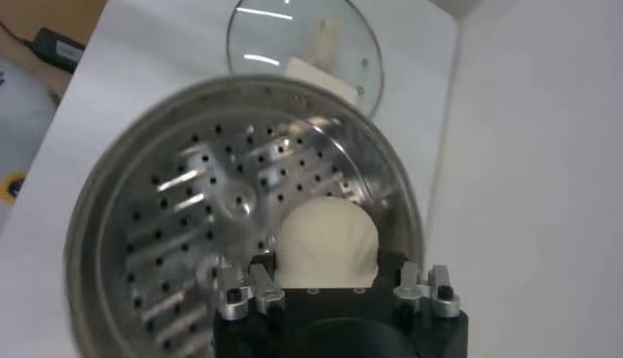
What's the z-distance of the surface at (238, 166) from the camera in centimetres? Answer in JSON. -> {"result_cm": 32.9}
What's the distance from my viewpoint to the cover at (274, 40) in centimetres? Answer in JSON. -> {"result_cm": 52.4}
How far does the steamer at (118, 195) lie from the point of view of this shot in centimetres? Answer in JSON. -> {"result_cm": 27.4}
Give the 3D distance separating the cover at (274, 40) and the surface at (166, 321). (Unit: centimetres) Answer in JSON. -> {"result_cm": 43.7}
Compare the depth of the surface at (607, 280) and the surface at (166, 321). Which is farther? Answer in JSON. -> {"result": "surface at (607, 280)"}
